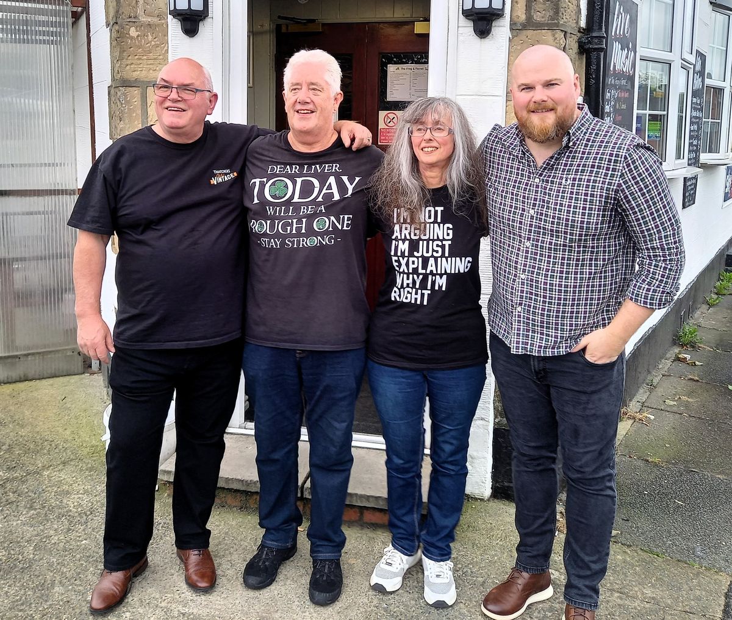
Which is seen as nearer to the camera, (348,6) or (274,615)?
(274,615)

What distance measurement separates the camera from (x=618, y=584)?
304cm

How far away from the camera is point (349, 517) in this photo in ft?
11.4

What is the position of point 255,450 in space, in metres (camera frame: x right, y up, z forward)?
(-0.54, -0.69, 3.75)

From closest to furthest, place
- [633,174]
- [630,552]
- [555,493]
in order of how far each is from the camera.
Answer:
[633,174] → [555,493] → [630,552]

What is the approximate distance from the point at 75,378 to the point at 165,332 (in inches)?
120

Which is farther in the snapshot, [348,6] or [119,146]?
[348,6]

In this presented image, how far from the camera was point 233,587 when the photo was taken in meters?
2.98

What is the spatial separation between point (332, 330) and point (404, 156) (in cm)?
66

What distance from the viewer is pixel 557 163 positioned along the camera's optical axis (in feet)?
8.07

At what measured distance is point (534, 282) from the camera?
254 cm

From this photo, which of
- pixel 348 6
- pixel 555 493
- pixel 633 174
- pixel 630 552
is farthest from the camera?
pixel 348 6

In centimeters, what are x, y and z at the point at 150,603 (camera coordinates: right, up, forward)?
(-81, -111, 288)

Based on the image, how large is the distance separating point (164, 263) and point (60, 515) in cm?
155

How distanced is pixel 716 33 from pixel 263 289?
6685 mm

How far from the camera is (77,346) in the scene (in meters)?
5.46

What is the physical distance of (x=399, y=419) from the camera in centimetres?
283

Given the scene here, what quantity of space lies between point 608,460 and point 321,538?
113cm

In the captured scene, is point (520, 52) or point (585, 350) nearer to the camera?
point (585, 350)

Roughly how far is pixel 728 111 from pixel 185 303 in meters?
8.02

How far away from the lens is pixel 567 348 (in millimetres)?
2510

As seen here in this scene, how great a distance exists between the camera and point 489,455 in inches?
143

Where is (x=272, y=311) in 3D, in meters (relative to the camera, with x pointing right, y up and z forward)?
(-0.34, 0.00, 2.76)
